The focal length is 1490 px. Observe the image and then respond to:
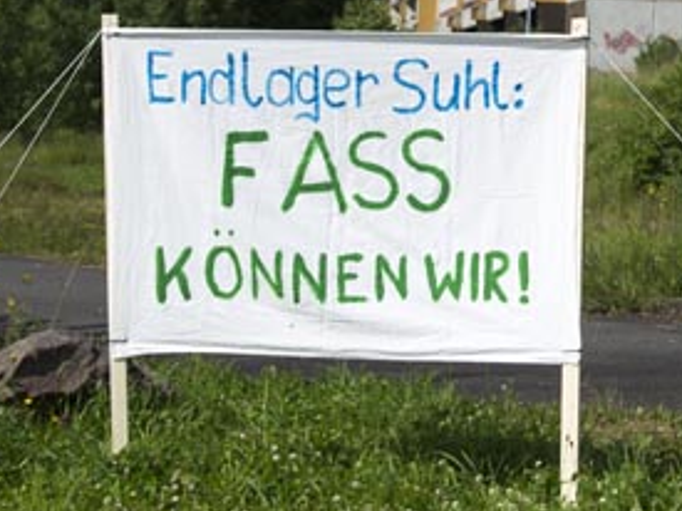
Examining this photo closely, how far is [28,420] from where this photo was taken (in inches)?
251

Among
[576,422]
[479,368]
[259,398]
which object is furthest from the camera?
[479,368]

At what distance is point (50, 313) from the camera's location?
11643 mm

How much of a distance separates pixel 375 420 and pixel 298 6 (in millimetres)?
59530

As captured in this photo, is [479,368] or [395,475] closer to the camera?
[395,475]

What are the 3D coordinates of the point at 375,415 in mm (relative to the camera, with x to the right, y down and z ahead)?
(160, 715, 6764)

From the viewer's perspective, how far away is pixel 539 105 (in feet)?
18.8

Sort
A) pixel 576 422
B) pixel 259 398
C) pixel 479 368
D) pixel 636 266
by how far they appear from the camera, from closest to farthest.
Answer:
pixel 576 422, pixel 259 398, pixel 479 368, pixel 636 266

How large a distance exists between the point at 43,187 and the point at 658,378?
24.9 metres

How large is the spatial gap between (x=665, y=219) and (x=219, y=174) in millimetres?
11419

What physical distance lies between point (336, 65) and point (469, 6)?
62.4m

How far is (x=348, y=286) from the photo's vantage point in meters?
5.88

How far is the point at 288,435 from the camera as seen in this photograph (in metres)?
6.29

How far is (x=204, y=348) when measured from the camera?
5988 millimetres

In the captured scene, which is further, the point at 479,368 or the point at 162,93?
the point at 479,368

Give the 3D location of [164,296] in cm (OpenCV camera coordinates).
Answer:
(-70, 16, 601)

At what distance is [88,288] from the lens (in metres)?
13.8

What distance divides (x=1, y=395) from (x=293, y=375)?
191 centimetres

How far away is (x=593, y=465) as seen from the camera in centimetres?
608

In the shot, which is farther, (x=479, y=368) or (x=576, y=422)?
(x=479, y=368)

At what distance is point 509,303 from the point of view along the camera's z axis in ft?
18.9

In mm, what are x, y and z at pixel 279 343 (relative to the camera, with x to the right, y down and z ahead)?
(-241, 343, 5924)

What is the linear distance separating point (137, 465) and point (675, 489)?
2.05 metres
